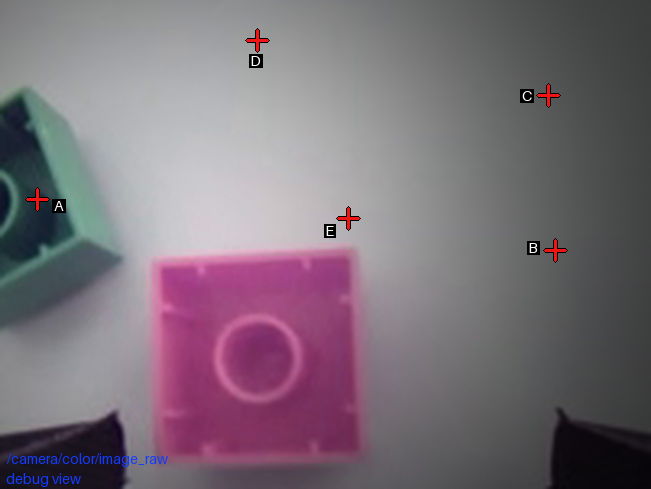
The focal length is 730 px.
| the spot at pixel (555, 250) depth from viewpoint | 12.8 centimeters |
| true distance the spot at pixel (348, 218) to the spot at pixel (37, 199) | 5.6 centimeters |
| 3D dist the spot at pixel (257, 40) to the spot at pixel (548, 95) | 5.8 centimeters |
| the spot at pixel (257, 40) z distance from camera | 14.1 centimeters |
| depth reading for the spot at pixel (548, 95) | 13.4 centimeters |
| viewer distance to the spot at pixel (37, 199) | 12.1 centimeters |
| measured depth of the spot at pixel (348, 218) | 13.2 centimeters |
